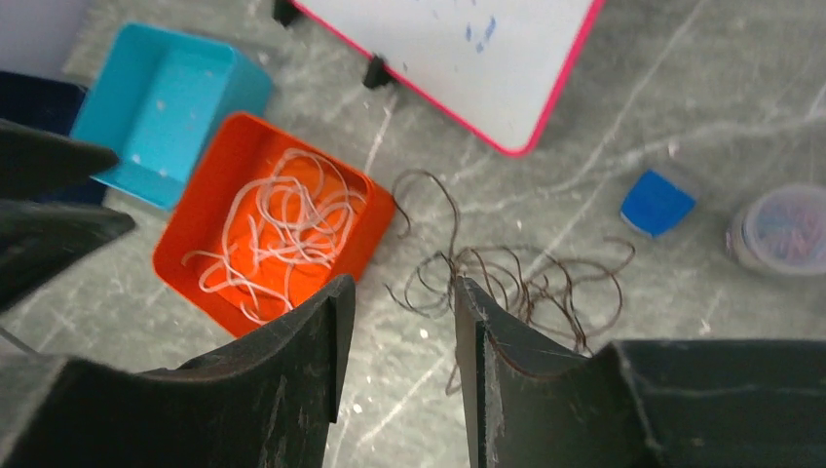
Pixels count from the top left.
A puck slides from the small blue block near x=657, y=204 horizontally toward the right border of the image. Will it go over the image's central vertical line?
No
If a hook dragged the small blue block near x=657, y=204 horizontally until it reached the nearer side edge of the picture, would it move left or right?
Right
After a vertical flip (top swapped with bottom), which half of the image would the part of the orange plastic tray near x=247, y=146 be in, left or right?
Left
